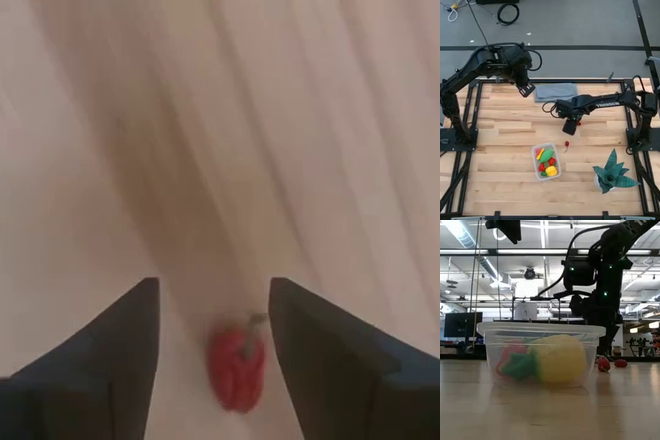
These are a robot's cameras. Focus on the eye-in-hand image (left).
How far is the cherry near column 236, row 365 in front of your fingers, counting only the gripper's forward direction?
19 millimetres

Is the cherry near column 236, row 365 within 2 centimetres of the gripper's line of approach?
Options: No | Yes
No

